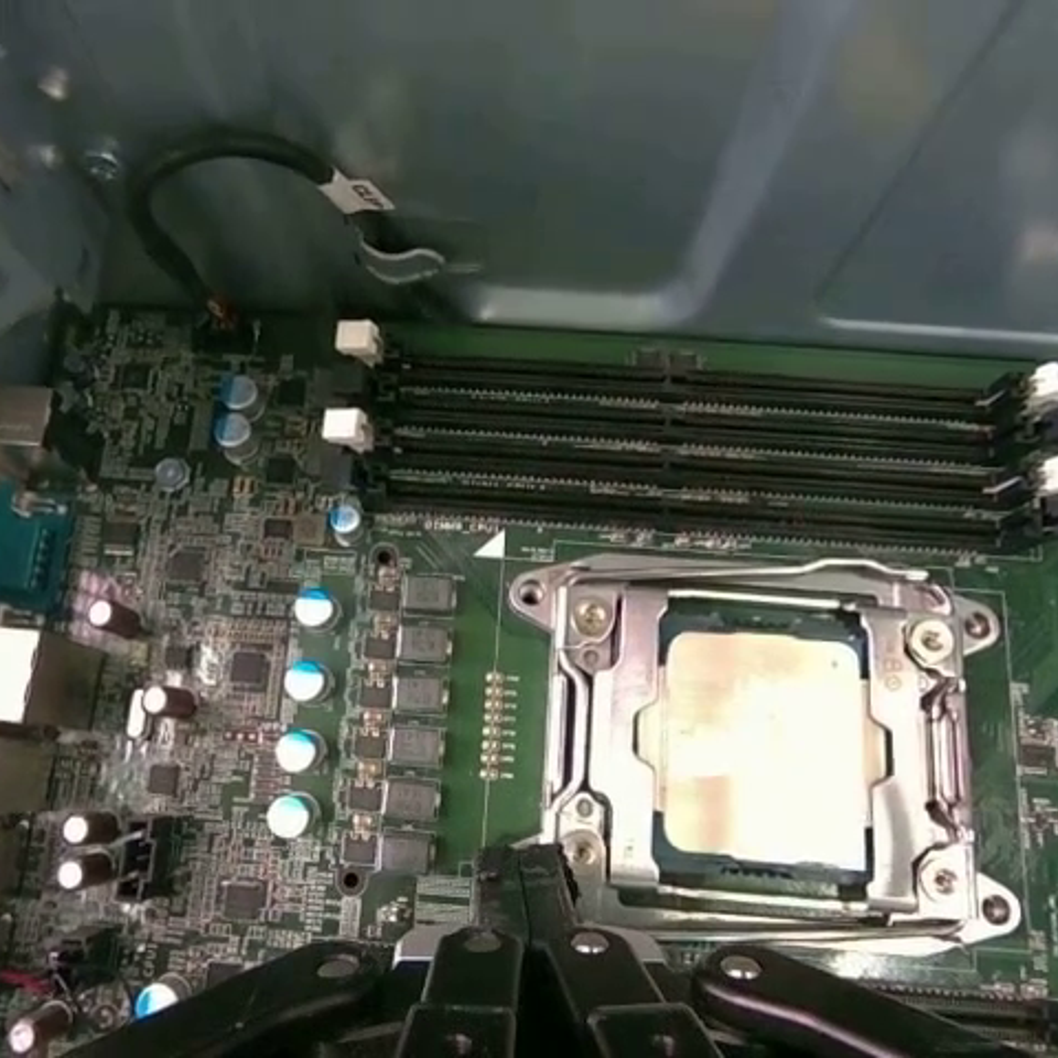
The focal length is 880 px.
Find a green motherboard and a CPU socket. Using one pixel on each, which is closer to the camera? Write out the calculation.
Green motherboard: at (208, 556), depth ≈ 19.0 cm
CPU socket: at (757, 770), depth ≈ 16.9 cm
Compare the depths: 16.9 < 19.0
Answer: CPU socket
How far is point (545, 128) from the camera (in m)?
0.147
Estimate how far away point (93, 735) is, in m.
0.181
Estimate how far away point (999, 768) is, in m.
0.176
